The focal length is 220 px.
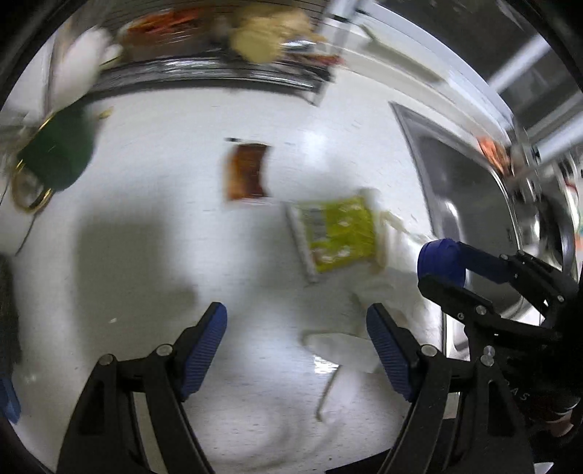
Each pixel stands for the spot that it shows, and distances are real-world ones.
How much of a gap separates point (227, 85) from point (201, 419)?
1.130 feet

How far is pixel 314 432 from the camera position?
0.136 metres

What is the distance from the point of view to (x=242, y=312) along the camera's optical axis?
0.505 feet

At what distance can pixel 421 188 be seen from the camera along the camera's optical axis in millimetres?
248

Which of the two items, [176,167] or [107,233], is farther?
[176,167]

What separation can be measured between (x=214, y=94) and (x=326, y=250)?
21.7cm

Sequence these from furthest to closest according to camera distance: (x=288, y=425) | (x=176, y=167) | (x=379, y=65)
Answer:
(x=379, y=65) > (x=176, y=167) > (x=288, y=425)

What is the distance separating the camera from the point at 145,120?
0.174m

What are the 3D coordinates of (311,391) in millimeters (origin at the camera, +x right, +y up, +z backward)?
(13, -117, -148)

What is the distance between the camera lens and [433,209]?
239mm

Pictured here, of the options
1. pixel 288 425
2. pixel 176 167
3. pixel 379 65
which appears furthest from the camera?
pixel 379 65

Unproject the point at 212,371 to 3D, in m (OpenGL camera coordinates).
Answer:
(-0.059, -0.092, -0.135)

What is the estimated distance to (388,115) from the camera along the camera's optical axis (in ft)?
0.919

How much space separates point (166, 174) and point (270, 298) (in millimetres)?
140

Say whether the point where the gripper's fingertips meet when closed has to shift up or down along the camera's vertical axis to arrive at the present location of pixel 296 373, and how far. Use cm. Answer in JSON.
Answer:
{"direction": "down", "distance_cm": 6.5}

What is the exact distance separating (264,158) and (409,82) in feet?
1.177

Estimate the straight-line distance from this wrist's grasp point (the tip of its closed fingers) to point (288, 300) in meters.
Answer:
0.036

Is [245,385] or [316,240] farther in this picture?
[316,240]

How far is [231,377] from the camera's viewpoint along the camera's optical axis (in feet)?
0.448

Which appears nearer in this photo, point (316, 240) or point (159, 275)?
point (159, 275)

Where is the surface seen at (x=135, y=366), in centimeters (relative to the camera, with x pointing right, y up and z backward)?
(-5.9, -4.5, -5.6)

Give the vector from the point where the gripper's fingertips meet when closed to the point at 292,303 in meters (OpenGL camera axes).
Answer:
(-0.002, -0.011, -0.035)

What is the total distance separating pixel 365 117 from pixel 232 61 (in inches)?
7.36

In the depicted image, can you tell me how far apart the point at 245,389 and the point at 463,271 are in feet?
0.644

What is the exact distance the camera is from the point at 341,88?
0.880ft

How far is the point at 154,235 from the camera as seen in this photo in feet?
0.493

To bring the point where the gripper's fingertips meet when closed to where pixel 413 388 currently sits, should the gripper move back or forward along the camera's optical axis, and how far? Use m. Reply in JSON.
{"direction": "back", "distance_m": 0.076}
